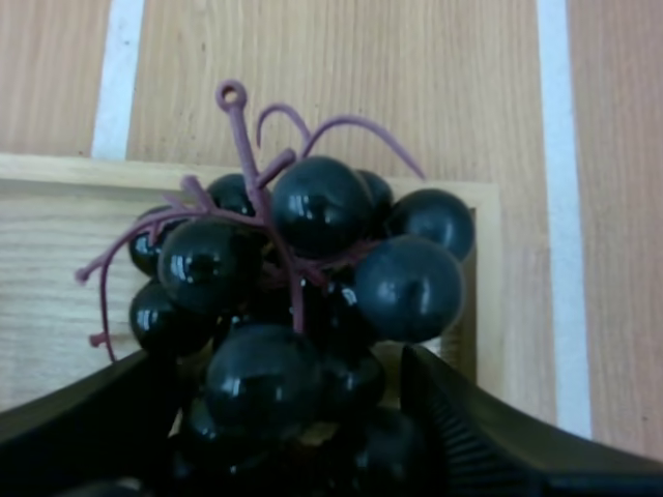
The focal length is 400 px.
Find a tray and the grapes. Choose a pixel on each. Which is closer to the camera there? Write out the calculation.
Tray: pixel (62, 268), depth ~ 12.6 cm
Grapes: pixel (315, 206), depth ~ 7.6 cm
Compare the depths: 7.6 < 12.6
Closer: grapes
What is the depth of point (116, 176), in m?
0.116
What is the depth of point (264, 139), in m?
0.142
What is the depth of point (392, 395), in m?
0.123
